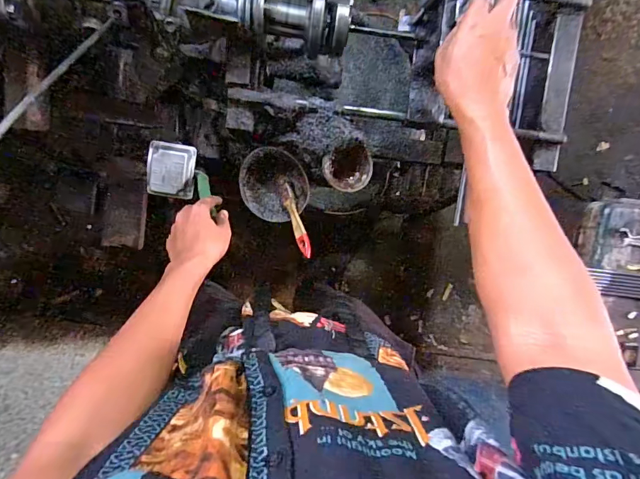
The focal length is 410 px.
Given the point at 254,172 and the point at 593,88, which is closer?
the point at 254,172

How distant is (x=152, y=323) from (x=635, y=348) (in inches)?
47.63

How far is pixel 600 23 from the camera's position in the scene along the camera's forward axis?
139.8cm

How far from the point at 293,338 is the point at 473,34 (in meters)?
0.378

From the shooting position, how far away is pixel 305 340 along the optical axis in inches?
19.45

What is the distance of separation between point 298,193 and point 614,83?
1.399m

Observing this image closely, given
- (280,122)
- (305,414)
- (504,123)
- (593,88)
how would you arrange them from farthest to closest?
(593,88)
(280,122)
(504,123)
(305,414)

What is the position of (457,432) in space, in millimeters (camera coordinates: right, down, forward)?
(111, 155, 334)

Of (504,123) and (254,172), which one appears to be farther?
(254,172)

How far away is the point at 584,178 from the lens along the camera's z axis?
4.785 ft

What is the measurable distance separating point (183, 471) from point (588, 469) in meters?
0.232

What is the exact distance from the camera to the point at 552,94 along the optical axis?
2.143 feet

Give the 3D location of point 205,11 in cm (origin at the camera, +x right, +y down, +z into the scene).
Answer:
(-14.7, -29.4, 53.2)

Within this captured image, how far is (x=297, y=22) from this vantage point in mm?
560

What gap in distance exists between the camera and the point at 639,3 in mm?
1453

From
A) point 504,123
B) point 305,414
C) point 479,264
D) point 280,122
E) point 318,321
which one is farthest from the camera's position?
point 280,122

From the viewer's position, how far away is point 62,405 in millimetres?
350

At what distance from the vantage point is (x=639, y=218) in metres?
1.046

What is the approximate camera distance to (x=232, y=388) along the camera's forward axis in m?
0.332

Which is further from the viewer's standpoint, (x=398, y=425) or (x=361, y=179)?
(x=361, y=179)

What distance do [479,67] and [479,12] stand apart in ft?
0.190

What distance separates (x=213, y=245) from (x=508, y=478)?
40.0 cm

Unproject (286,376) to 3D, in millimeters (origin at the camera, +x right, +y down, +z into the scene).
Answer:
(-29, 119, 362)
